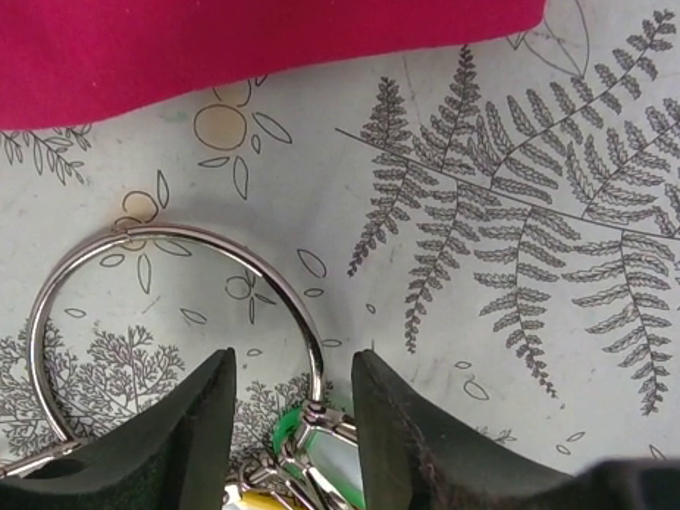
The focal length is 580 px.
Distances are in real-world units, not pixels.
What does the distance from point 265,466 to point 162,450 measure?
9.3 cm

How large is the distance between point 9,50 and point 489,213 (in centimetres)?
11.5

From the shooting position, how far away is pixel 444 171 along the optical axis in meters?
0.145

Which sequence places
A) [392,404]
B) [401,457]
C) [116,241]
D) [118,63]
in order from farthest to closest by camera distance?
[116,241] > [118,63] > [392,404] > [401,457]

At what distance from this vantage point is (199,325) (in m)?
0.155

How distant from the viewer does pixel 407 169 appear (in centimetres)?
14.4

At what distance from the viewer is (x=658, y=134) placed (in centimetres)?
14.4

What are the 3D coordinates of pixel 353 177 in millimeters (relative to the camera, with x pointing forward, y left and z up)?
(144, -3, 19)

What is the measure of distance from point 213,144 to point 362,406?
2.82 inches

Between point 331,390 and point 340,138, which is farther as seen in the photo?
point 331,390

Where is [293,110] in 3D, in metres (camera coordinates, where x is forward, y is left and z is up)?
(0.139, 0.011, 0.034)

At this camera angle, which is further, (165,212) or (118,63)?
(165,212)

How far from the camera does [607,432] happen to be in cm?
16.9

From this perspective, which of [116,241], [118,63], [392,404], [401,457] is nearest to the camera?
[401,457]

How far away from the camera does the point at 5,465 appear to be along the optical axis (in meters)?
0.166

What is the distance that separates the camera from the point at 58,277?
14.8 centimetres

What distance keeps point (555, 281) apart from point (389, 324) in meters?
0.045

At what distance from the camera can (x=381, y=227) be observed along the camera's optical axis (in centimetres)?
14.8

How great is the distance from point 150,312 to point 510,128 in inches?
4.07

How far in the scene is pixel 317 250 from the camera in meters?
0.150

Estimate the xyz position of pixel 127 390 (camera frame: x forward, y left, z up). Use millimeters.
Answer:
(160, 61, -39)

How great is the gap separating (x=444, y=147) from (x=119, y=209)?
0.083m

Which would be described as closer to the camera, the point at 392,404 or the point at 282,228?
the point at 392,404
